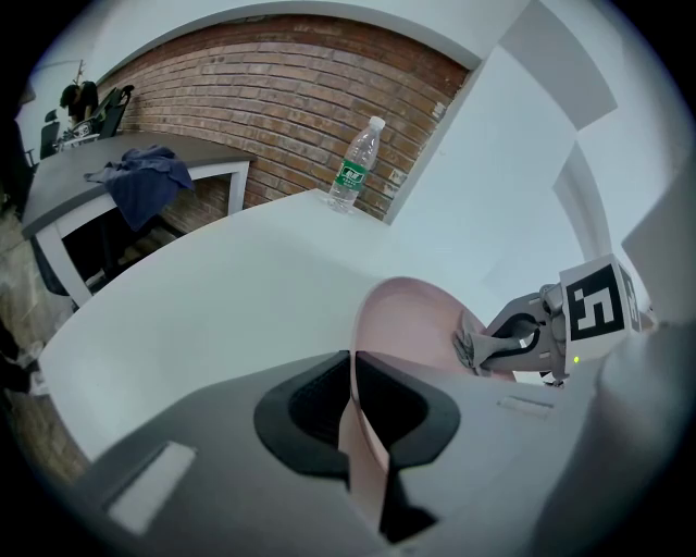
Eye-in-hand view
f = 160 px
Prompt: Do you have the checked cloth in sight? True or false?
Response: false

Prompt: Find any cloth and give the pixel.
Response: <469, 346>

